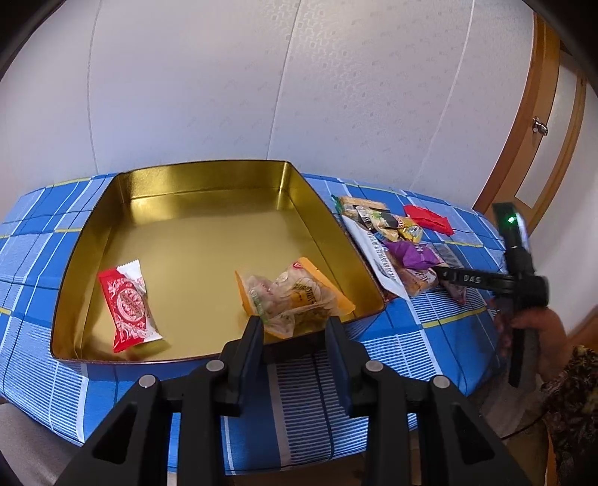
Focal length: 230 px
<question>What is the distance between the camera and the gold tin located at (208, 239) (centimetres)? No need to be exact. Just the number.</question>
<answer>26</answer>
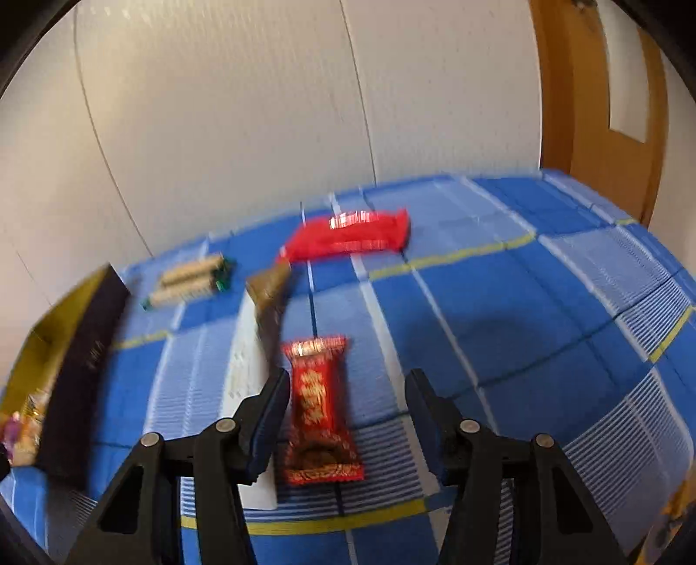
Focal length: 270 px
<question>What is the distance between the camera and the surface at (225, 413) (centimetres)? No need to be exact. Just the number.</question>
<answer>14</answer>
